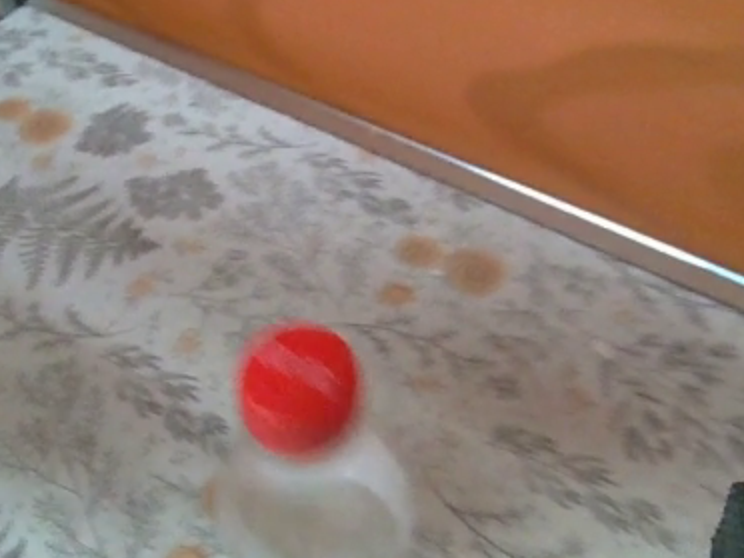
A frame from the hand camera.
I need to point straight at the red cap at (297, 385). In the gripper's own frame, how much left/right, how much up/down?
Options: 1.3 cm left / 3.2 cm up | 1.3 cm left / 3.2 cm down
1.3 cm left / 3.2 cm down
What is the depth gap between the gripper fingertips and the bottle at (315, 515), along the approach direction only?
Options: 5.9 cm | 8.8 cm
8.8 cm
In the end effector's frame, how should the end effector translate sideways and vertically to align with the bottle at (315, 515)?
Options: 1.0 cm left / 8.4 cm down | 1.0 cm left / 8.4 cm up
1.0 cm left / 8.4 cm down
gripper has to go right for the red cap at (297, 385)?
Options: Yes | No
No
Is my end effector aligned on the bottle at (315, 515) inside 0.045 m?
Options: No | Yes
No
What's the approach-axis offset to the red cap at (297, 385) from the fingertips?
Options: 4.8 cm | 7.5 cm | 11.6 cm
7.5 cm
